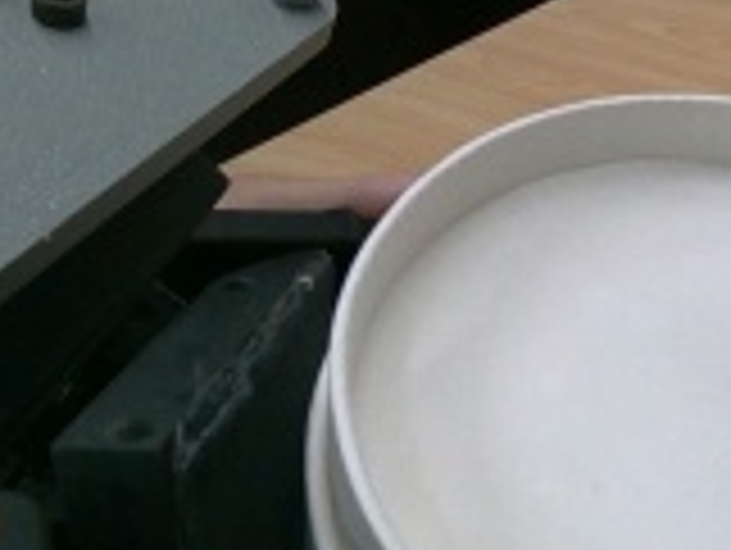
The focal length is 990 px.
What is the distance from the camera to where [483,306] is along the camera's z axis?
2.97 inches

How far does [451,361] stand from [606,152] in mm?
24

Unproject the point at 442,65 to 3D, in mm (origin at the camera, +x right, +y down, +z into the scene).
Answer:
(40, -106, 504)

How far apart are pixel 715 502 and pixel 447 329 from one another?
0.91 inches

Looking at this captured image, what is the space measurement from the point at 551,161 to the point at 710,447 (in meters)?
0.03

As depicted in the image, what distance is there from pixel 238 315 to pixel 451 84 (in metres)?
0.41

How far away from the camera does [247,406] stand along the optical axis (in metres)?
0.07

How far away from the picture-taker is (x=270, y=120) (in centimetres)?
126.6

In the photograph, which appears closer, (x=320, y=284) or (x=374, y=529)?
(x=374, y=529)

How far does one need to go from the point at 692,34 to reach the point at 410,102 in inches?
5.36

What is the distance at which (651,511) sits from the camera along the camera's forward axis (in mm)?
65

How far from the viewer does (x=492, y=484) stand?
0.220 feet

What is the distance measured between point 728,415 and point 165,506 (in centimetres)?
3.9

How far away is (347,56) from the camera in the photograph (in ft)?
4.18

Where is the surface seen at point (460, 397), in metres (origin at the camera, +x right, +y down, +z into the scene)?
(0.007, 0.009, 0.071)

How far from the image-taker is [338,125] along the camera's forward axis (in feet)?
1.58

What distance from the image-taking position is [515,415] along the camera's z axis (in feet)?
0.23

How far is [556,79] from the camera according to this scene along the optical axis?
441 millimetres

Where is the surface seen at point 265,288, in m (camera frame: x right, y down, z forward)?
(-0.008, 0.001, 0.088)
